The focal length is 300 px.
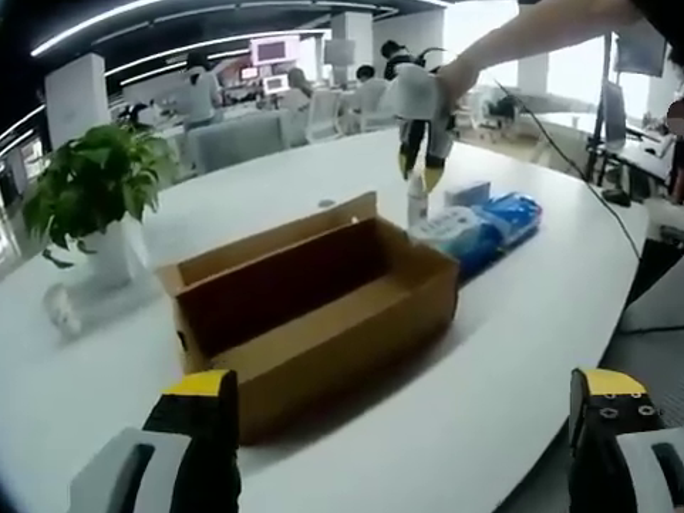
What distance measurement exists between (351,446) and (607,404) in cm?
23.4

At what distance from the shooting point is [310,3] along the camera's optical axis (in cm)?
431.4

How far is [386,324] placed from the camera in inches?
10.62

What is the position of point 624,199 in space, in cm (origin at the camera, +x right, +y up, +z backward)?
(76.0, 15.2, -53.8)

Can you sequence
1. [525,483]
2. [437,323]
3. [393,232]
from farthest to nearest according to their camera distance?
1. [393,232]
2. [437,323]
3. [525,483]

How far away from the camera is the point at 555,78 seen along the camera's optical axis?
3333mm

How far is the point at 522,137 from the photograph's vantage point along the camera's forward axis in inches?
151.92

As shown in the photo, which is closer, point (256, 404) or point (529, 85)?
point (256, 404)

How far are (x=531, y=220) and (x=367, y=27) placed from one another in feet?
22.413

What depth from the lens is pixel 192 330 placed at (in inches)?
12.75

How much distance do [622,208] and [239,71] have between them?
687.1 cm

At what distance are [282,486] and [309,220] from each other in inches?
16.57

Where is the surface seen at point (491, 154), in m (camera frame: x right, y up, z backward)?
(0.519, 0.366, -0.929)

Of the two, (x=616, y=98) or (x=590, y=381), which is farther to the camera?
(x=616, y=98)

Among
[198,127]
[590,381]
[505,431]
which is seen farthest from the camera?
[198,127]

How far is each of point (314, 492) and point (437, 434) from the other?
0.414 feet

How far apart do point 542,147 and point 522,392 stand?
251.1 cm

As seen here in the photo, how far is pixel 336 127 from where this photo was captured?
2916 millimetres

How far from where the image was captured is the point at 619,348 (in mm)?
250

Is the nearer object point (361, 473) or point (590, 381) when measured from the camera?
point (590, 381)

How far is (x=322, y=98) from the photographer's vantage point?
261.5cm

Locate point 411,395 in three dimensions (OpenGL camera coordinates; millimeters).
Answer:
(65, -142, -277)

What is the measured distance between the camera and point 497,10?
11.332 feet
